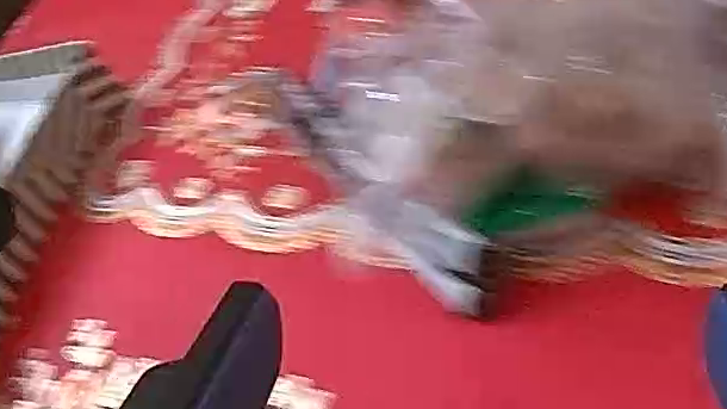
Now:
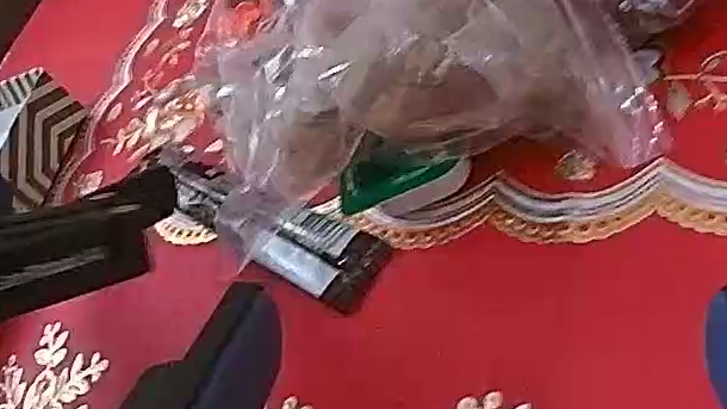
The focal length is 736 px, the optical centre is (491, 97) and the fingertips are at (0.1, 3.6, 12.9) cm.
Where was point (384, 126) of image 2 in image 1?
[534, 157]
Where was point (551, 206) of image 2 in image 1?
[684, 250]
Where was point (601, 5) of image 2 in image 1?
out of view
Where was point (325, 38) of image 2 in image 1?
[482, 60]
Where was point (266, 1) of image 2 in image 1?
[388, 9]
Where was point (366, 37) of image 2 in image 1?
[526, 65]
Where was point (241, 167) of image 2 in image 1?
[357, 179]
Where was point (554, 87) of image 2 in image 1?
[702, 137]
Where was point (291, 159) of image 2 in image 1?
[429, 179]
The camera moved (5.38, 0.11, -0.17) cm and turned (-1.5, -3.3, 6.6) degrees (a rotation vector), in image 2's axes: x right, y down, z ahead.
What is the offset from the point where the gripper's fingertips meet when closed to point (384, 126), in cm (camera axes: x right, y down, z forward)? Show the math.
Match in image 1: (534, 157)
Lens distortion: small
Corrected for the turn = (534, 157) rotated by (1.5, 3.3, -6.6) degrees = (582, 130)
Shift in x = 582 - 384 = 198 px
Pixels from centre = 582 - 491 = 91 px
Depth = (focal length * move right - pixels from centre * move ahead) / shift = (736 * 5.38 - 91 * (-0.17)) / 198 = (3959.68 - (-15.47)) / 198 = 3975.15 / 198 = 20.1 cm
Right of the camera = (x - centre x) * depth / focal length = (384 - 491) * 20.1 / 736 = -2.9 cm
Down from the camera = (y - centre y) * depth / focal length = (126 - 97) * 20.1 / 736 = 0.8 cm
From the fingertips = (right, down, depth) - fingertips = (-2.9, 0.8, 20.1) - (0.1, 3.6, 12.9) = (-3.0, -2.8, 7.2) cm
Would closing now pinch that exact spot? no
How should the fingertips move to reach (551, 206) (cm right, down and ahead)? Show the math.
Match in image 1: (684, 250)
Lens distortion: small
Corrected for the turn = (684, 250) rotated by (1.5, 3.3, -6.6) degrees = (744, 207)
Shift in x = 744 - 551 = 193 px
Pixels from centre = 744 - 491 = 253 px
Depth = (focal length * move right - pixels from centre * move ahead) / shift = (736 * 5.38 - 253 * (-0.17)) / 193 = (3959.68 - (-43.01)) / 193 = 4002.69 / 193 = 20.7 cm
Right of the camera = (x - centre x) * depth / focal length = (551 - 491) * 20.7 / 736 = 1.7 cm
Down from the camera = (y - centre y) * depth / focal length = (206 - 97) * 20.7 / 736 = 3.1 cm
From the fingertips = (right, down, depth) - fingertips = (1.7, 3.1, 20.7) - (0.1, 3.6, 12.9) = (1.6, -0.5, 7.8) cm
Would closing now pinch that exact spot? no
